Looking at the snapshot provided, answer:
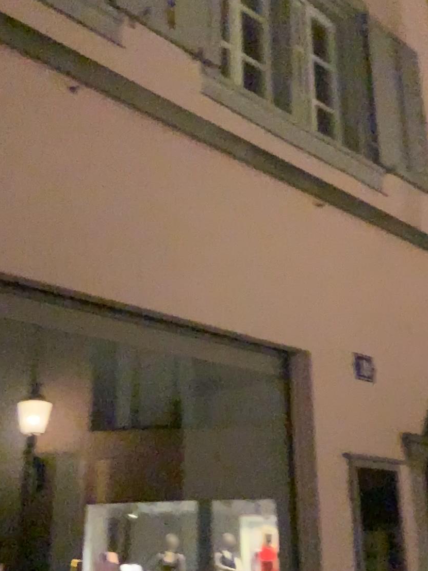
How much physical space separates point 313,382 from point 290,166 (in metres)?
1.27

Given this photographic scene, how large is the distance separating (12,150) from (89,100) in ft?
1.79

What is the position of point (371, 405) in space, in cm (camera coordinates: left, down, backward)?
(-94, 72, -492)

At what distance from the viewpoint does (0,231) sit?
3.29 m

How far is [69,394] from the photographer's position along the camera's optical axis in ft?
15.3

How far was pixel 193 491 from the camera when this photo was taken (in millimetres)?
4960

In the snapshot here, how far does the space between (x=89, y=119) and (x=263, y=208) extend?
122 cm

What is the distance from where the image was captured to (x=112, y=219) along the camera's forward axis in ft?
12.2

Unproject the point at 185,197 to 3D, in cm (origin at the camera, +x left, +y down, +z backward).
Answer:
(14, -44, -413)

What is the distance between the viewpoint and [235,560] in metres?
4.62

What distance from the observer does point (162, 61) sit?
421cm

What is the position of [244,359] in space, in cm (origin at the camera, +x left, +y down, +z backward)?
(-16, 40, -446)

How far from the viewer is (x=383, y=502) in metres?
4.54

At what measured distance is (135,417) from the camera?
4.83 meters

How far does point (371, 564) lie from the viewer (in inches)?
173
